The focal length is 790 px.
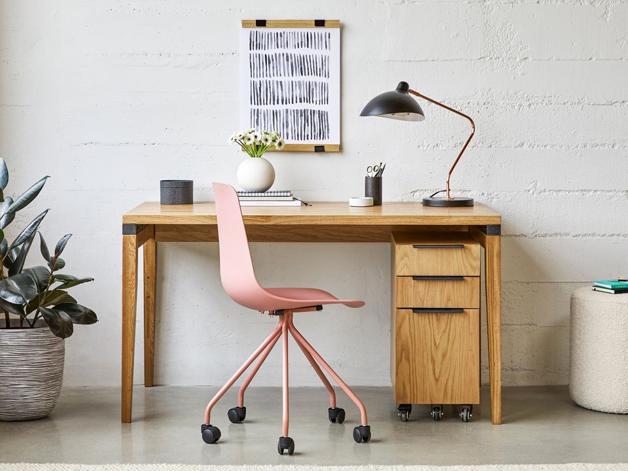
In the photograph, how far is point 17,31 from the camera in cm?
337

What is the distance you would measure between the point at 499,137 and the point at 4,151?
2149mm

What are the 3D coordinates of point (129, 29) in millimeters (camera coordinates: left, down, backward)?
(792, -885, -3387)

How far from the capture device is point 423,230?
10.7ft

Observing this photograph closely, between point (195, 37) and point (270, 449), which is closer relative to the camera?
point (270, 449)

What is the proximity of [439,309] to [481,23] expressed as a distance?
1.29m

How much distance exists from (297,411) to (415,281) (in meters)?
0.71

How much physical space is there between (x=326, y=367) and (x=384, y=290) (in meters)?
0.83

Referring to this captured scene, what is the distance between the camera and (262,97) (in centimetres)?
342

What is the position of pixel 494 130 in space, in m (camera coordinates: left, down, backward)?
(-0.78, -0.45, -3.45)

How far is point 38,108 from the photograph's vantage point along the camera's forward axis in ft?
11.2

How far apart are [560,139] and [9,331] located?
2.37 metres

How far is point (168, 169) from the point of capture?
3.44 m

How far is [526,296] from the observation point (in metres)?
3.52

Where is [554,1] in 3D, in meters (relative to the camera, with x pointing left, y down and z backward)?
(-1.02, -0.99, -3.40)

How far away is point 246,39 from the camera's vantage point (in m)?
3.39

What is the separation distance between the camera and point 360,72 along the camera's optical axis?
11.2 ft

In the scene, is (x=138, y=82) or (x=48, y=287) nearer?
(x=48, y=287)

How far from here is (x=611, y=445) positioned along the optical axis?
2.74 metres

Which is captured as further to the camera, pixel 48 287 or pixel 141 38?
pixel 141 38

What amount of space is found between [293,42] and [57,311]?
1488mm
